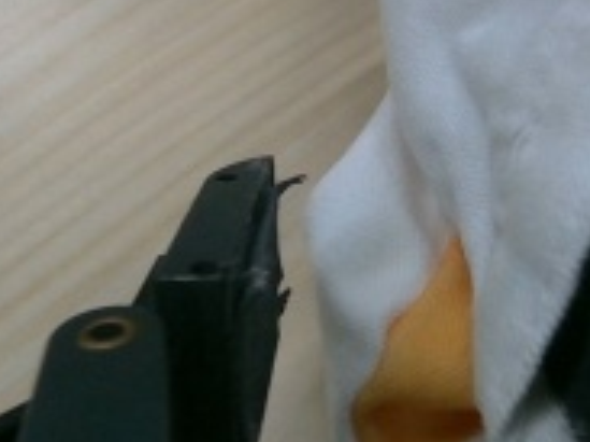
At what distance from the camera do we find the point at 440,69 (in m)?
0.114

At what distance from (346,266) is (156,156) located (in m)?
0.077

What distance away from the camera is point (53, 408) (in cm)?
6.2

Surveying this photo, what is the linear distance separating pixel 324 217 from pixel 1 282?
0.084 m

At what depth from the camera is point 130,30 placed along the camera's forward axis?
0.623ft

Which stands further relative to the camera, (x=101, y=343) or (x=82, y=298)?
(x=82, y=298)

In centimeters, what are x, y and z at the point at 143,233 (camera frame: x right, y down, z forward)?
(-3.3, 0.3, 16.0)

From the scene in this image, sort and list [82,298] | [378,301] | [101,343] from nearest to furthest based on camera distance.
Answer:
[101,343]
[378,301]
[82,298]

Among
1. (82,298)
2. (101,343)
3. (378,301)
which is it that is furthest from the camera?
(82,298)

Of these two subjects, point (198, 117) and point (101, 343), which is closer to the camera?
point (101, 343)

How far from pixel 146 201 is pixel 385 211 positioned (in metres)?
0.071

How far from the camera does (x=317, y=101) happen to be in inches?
6.62

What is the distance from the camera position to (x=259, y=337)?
8.4cm

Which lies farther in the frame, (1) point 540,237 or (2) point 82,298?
(2) point 82,298

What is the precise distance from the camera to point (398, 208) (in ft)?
0.367

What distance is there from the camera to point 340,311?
0.105 metres

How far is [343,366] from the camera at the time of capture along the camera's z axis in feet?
0.337

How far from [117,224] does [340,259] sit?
0.234 ft

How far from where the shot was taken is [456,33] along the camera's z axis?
119 mm

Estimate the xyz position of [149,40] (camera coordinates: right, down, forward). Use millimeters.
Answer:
(-38, -48, 187)

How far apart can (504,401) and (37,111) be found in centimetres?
14.5

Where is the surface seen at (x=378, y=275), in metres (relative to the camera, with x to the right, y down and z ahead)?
(0.013, 0.008, 0.104)
